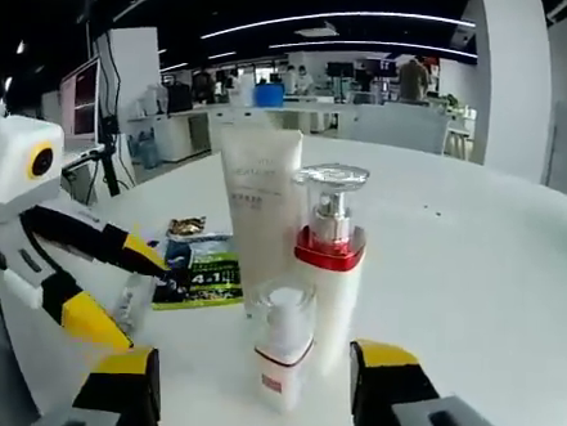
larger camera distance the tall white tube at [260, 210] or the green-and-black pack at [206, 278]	The green-and-black pack.
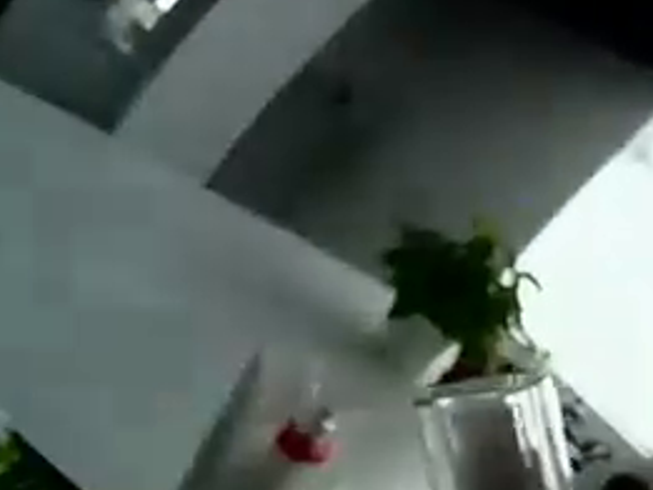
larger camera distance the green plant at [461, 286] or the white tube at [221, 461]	The green plant.
